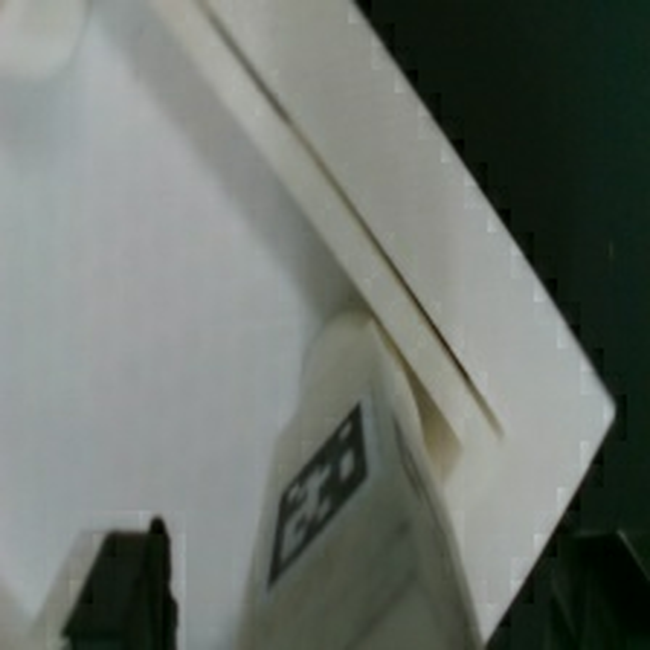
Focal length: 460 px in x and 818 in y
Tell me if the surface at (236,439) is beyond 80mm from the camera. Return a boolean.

True

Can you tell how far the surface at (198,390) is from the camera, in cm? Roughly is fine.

Its depth is about 14cm.

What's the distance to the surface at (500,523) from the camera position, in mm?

About 118mm from the camera.

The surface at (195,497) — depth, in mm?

146mm.

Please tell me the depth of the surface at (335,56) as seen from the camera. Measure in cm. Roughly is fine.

Roughly 10cm.

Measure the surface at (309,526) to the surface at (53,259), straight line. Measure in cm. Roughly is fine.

10cm

